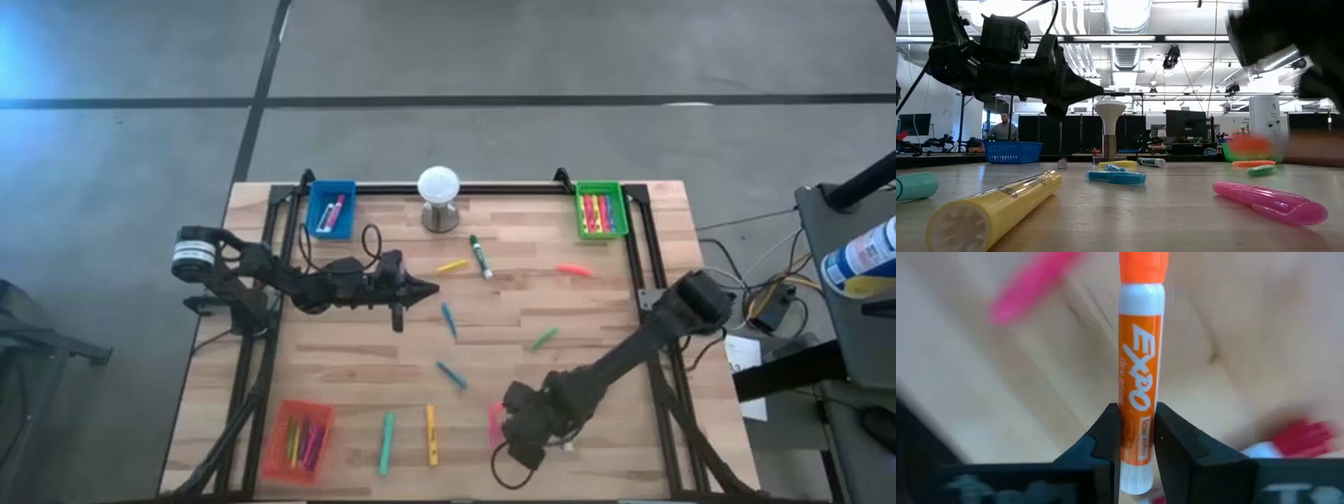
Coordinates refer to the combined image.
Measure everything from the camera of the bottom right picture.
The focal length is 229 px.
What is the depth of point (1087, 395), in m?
0.137
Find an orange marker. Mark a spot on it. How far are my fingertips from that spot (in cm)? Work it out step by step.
Where the fingertips would meet: at (1140, 415), depth ≈ 10.9 cm
Orange marker: at (1140, 372), depth ≈ 8.2 cm
Forward = object depth - fingertip depth = 8.2 - 10.9 = -2.7 cm
Right of the fingertips ≈ -0.3 cm
Down from the fingertips ≈ -2.0 cm
Total distance = √(forward² + right² + down²) = √((-2.7)² + (-0.3)² + (-2.0)²) = 3.4 cm
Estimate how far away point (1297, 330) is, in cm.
10.9
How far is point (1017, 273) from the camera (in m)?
0.120
